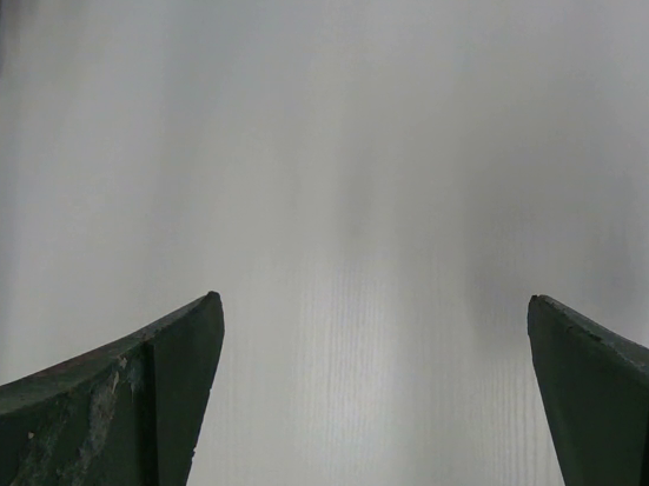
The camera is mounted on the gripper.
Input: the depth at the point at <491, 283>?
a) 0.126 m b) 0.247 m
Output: b
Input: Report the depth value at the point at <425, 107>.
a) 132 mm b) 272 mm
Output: b
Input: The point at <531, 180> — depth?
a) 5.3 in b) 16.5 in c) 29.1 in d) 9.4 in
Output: d
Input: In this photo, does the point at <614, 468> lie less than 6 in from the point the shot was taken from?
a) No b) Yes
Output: b
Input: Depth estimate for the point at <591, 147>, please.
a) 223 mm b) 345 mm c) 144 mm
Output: a
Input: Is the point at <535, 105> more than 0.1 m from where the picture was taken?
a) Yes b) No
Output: a
